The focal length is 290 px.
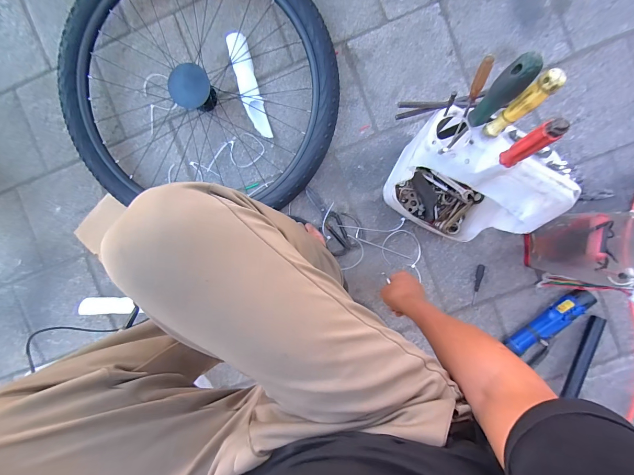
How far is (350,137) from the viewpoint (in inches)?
30.21

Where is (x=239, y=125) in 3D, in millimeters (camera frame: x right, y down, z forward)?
(-208, -302, 787)

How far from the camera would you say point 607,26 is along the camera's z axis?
2.473 ft

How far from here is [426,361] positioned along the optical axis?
342 millimetres

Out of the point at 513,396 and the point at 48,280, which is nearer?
the point at 513,396

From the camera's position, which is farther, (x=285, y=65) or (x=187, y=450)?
(x=285, y=65)

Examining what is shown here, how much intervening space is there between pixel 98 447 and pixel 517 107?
64.7 centimetres

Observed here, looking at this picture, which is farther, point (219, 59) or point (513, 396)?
point (219, 59)

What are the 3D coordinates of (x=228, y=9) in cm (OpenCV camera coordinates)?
(-24.8, -63.7, 81.7)

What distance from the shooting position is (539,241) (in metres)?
0.691

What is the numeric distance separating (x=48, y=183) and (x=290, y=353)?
965 millimetres

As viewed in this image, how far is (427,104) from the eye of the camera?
456 millimetres

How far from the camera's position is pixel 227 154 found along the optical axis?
78.3 cm

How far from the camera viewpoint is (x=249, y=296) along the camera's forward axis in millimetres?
268

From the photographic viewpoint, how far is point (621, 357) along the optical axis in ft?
2.499

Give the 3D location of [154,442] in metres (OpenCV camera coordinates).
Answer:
(-0.200, 0.253, 0.359)

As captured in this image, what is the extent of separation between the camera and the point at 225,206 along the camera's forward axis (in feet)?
0.921

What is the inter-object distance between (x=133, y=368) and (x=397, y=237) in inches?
23.82

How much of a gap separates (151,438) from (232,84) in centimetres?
79.8

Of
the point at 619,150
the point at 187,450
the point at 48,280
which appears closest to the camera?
the point at 187,450

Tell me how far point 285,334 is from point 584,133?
0.921 meters

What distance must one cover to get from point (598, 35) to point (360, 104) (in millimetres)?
633

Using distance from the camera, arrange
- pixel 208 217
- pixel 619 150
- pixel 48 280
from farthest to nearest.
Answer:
1. pixel 48 280
2. pixel 619 150
3. pixel 208 217
